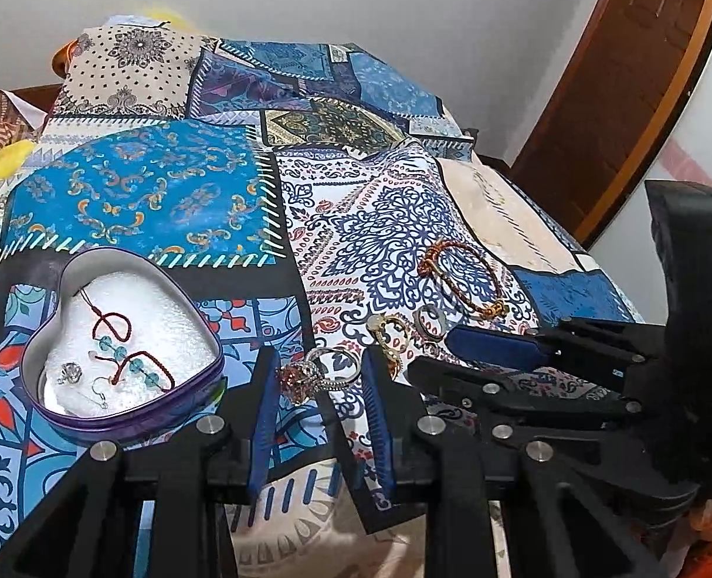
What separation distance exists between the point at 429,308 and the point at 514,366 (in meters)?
0.061

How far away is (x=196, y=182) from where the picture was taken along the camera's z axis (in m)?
0.257

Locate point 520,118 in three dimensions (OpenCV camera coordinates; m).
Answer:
(1.079, -1.060, 1.952)

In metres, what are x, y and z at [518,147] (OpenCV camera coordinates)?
(1.093, -0.906, 2.075)

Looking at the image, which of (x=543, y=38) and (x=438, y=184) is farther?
(x=543, y=38)

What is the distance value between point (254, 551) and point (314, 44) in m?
0.926

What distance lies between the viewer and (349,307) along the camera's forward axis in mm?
194

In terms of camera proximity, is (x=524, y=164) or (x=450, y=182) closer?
(x=450, y=182)

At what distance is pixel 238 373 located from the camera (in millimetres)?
187

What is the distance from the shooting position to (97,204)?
8.18 inches

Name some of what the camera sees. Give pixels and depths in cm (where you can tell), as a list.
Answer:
- jewelled silver ring [319,373]
- heart-shaped tin [119,340]: 14.7 cm
- wooden door [644,65]
- patterned blue patchwork bedspread [146,194]: 23.9 cm

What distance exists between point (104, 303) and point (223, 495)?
0.141 m

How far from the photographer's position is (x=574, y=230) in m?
1.710

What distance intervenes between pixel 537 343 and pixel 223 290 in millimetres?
185

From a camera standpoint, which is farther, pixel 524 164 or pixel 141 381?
pixel 524 164

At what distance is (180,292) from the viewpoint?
6.59 inches

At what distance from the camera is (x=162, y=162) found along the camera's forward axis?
25.7cm

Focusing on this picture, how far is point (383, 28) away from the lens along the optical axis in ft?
4.176
